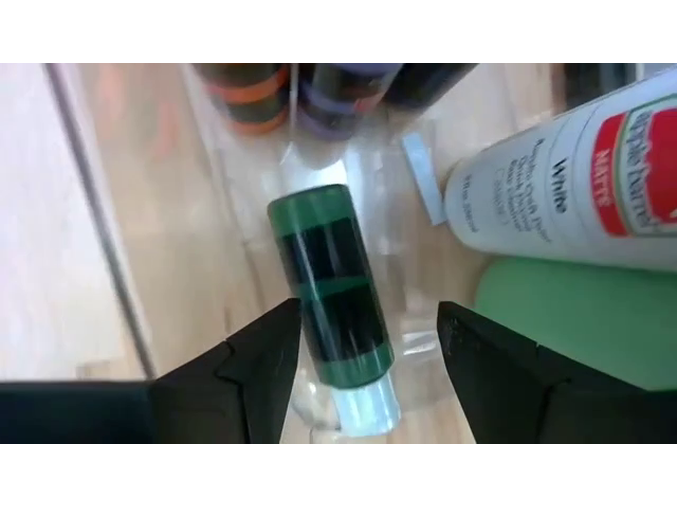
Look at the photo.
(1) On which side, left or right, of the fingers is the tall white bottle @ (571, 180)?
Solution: Right
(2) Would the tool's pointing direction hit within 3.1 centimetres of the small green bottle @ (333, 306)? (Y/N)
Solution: Y
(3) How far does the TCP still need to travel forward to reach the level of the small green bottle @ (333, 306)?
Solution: 0.6 centimetres
